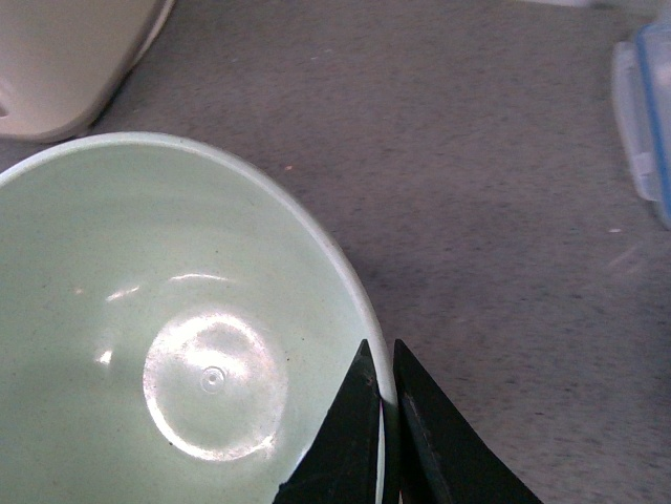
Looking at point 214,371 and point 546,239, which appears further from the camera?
point 546,239

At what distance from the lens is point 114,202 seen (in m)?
0.122

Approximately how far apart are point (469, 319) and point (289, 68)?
251 millimetres

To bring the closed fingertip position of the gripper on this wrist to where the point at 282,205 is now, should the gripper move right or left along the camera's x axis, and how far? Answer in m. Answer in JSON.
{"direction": "left", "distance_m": 0.019}

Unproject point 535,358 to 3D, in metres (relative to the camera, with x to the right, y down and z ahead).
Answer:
(0.119, 0.061, 0.248)

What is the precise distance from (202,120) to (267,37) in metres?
0.103

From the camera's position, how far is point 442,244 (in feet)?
0.921

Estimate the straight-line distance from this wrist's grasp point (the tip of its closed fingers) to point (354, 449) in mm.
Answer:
36

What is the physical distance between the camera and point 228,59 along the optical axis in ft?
1.184

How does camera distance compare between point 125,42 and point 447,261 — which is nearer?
point 447,261

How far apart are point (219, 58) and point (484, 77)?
226 mm

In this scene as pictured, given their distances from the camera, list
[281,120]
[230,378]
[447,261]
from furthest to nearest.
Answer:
1. [281,120]
2. [447,261]
3. [230,378]

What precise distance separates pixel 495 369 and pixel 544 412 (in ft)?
0.112

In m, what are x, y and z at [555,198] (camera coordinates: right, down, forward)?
(0.153, -0.041, 0.290)

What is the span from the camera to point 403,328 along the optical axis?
0.851ft

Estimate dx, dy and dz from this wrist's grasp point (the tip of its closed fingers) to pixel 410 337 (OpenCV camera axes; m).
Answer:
(0.038, 0.027, 0.156)

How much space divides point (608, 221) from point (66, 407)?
319 millimetres

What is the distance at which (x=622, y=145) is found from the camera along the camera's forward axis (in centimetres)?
30.2

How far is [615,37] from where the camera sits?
344mm

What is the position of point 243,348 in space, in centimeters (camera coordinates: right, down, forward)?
(-3.2, 3.2, 14.6)

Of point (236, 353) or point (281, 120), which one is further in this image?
point (281, 120)

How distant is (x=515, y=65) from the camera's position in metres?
0.340

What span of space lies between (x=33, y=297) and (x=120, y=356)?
34 millimetres

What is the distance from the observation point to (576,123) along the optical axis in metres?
0.313

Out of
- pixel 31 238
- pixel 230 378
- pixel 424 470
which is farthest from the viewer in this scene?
pixel 230 378

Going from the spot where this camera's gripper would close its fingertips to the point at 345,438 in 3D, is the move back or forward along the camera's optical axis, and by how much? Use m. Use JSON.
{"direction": "back", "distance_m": 0.032}

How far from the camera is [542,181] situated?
296 millimetres
